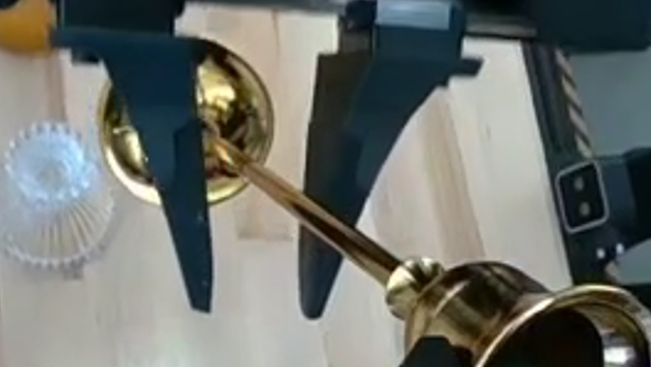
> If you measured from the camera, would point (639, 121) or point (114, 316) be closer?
Point (114, 316)
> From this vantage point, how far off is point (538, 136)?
0.577 m
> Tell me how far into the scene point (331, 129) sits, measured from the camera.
0.206 m
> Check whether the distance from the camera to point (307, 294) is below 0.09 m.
No
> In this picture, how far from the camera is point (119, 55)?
0.175 m
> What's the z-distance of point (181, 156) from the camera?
0.190 m
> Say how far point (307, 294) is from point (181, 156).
0.052 m
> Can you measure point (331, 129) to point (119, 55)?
0.057 m
